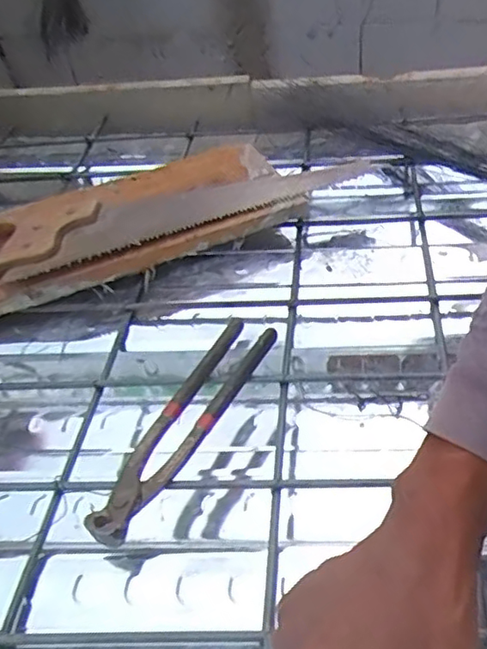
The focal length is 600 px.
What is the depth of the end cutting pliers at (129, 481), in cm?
47.6
